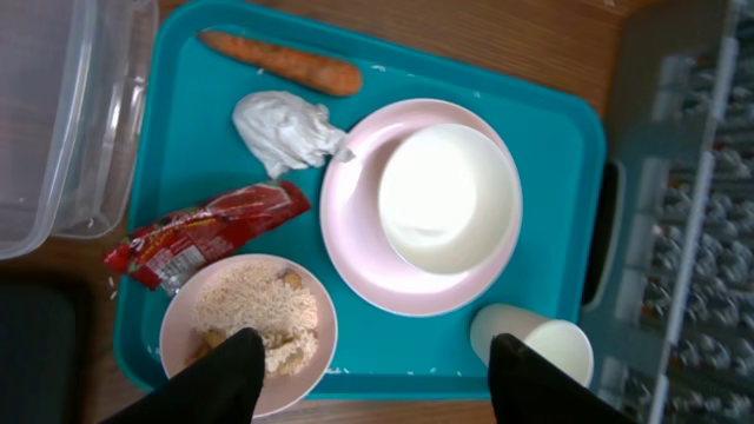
### Need to align with the carrot @ (283, 63): what's my horizontal and vertical correction, in cm? Tell me briefly.
Just 7.2 centimeters left and 4.7 centimeters up.

### If I want the fingers aimed exactly at the crumpled white napkin @ (289, 127), how do I shift them without going forward, in cm? Tell me briefly.
Jog 6.2 centimeters left and 0.8 centimeters up.

### How far does the arm still need to advance before the fingertips are even with the carrot @ (283, 63), in cm? Tell me briefly.
I'd say 23.9 centimeters.

### Figure out the distance from the fingertips to the small bowl @ (448, 201). Use cm. Tell me briefly.
I estimate 26.3 centimeters.

### From this vantage point, how far off is the crumpled white napkin @ (289, 127), in cm? Tell me briefly.
About 27.0 centimeters.

